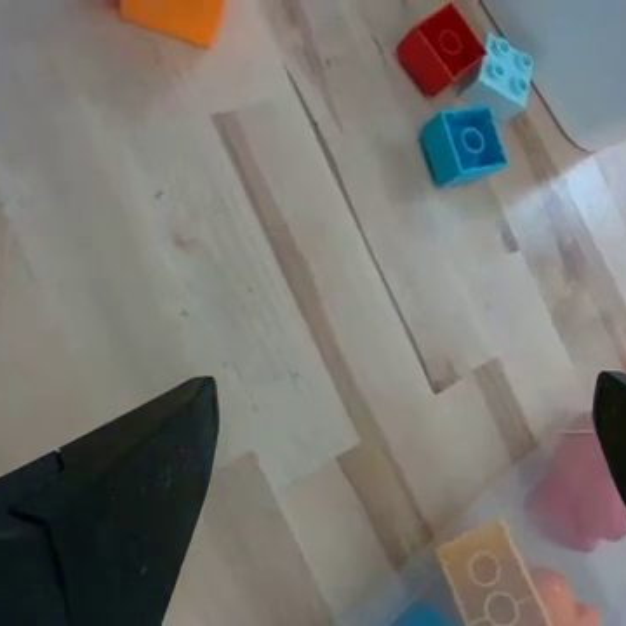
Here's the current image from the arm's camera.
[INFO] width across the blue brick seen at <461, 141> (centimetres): 3.8
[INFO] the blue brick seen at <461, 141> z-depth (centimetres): 27.3
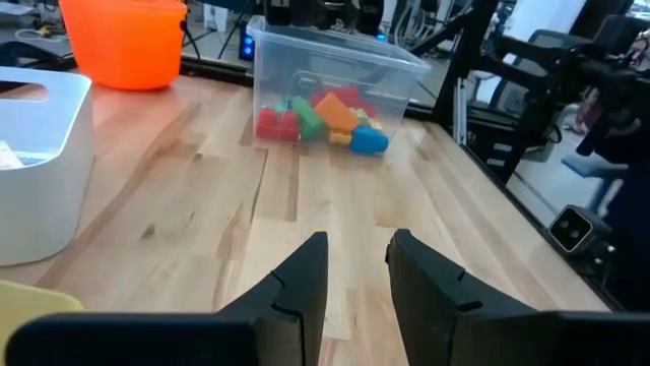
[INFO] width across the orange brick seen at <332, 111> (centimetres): 3.8
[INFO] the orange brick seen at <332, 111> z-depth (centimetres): 47.4
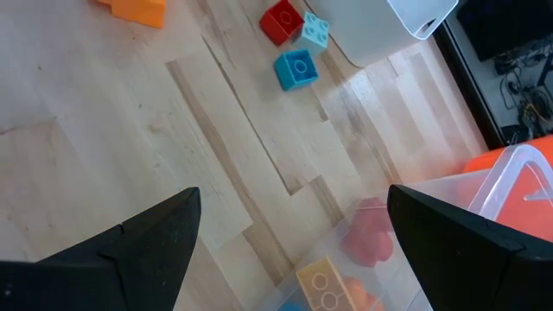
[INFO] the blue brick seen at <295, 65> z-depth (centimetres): 27.0
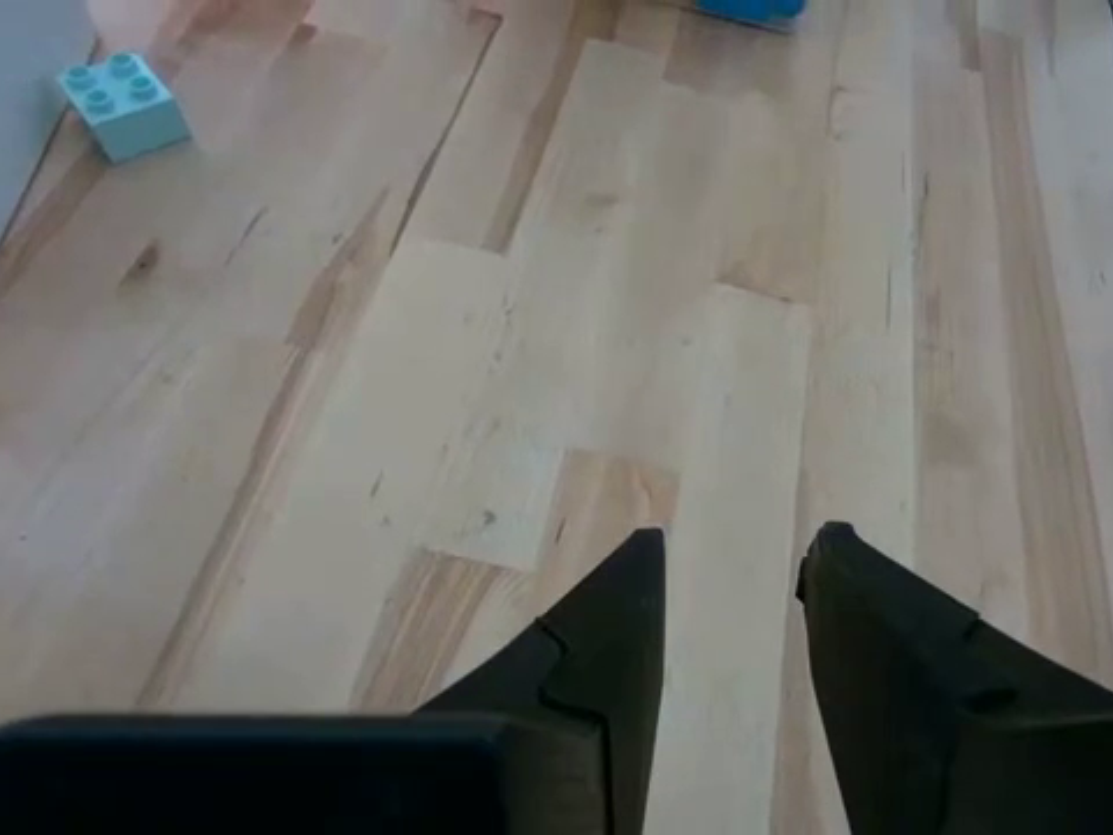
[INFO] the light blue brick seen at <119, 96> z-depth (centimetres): 29.3
